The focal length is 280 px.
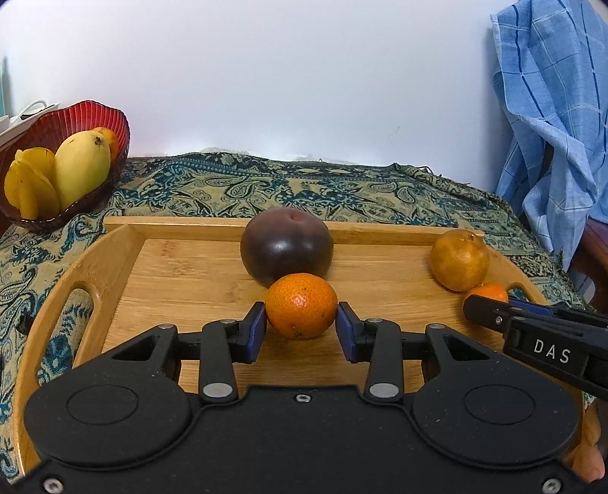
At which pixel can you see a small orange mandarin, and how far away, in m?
(301, 305), 0.133 m

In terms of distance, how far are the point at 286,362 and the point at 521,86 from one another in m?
0.648

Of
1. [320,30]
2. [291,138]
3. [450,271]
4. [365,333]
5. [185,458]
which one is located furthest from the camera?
[291,138]

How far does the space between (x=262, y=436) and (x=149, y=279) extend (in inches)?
7.06

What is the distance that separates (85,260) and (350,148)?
479 millimetres

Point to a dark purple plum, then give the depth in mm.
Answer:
[287,245], 179 mm

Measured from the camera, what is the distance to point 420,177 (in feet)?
1.471

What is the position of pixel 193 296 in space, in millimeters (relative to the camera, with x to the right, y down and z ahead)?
(-75, 40, 185)

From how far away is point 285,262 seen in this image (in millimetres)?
179

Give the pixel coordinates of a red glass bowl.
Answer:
(49, 122)

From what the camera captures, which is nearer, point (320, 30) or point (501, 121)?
point (320, 30)

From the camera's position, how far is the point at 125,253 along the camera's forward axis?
7.78 inches

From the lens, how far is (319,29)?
382 millimetres

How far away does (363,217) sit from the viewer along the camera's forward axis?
30.9 cm

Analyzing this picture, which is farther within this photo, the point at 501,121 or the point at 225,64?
the point at 501,121

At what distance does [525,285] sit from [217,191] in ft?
1.115

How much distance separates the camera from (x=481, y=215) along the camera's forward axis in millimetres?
375

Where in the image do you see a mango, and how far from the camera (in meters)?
(82, 165), 0.230 meters

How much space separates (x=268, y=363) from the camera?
6.07 inches

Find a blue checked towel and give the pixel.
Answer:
(551,114)

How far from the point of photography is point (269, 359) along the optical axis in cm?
15.6

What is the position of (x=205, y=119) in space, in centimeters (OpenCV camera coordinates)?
(-17.3, -21.5, 45.7)

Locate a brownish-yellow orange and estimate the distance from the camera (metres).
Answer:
[459, 260], 0.195 metres
